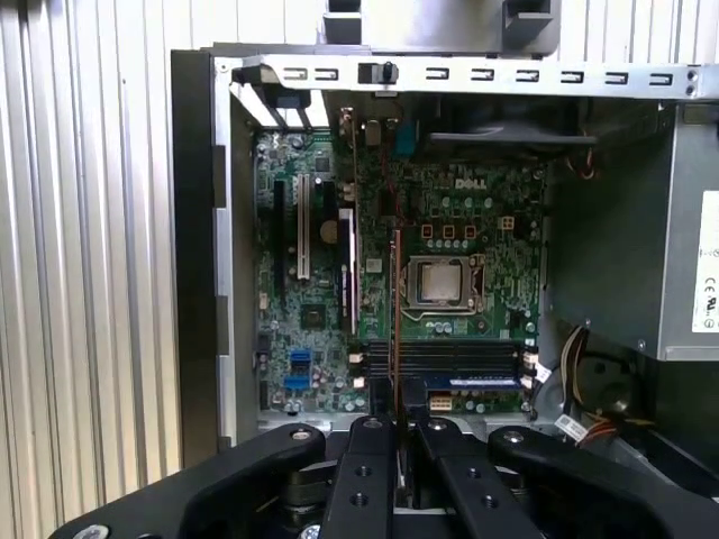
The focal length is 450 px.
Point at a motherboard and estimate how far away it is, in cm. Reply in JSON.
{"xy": [355, 197], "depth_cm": 30.6}
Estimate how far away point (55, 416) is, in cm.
40.7
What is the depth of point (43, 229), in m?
0.388
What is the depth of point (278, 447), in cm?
10.5
